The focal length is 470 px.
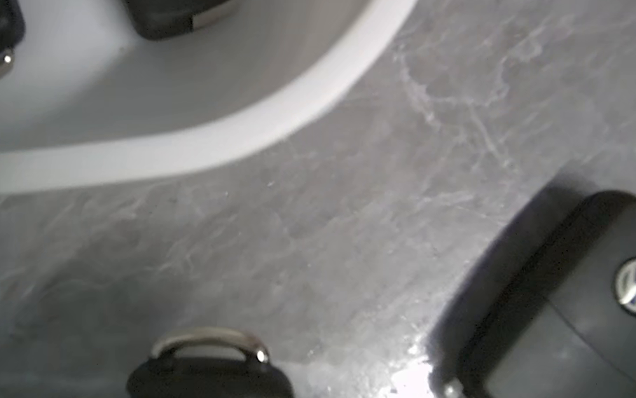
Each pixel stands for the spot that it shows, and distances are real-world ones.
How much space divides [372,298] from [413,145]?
4.2 centimetres

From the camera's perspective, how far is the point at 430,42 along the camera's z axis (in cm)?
14.3

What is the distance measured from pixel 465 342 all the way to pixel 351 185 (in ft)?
0.167

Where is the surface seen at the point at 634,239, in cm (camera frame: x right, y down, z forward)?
(7.5, 0.9, 13.5)

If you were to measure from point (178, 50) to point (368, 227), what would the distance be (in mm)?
70

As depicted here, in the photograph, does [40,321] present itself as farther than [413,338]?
No

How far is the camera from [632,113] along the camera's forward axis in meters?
0.154

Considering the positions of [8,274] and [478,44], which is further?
[478,44]

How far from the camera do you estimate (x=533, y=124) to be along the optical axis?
0.487 feet

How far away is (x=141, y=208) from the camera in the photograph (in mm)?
125

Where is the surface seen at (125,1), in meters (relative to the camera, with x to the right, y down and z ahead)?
(-0.050, -0.048, 0.112)

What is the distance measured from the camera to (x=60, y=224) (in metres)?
0.120

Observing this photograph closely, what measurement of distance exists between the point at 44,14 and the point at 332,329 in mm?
115

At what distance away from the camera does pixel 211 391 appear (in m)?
0.080

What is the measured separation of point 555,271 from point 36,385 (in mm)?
139

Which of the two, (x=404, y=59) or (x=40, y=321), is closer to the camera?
(x=40, y=321)

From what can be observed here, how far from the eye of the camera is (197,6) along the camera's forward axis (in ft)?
0.374

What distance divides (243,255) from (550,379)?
0.260 feet

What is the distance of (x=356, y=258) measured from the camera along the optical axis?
13.7cm

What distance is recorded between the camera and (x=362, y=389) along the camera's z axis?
0.136 m

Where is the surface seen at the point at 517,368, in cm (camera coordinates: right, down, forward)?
(4.6, 3.8, 12.6)
